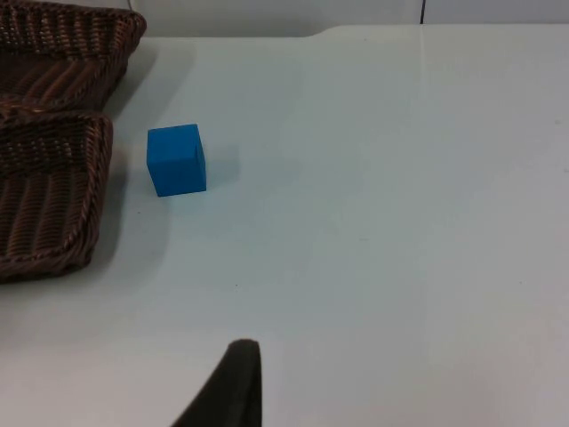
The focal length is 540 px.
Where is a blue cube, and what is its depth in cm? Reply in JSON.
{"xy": [174, 151], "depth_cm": 52.6}
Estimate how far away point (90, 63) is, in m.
0.705
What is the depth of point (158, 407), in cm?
41.2
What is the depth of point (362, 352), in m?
0.429
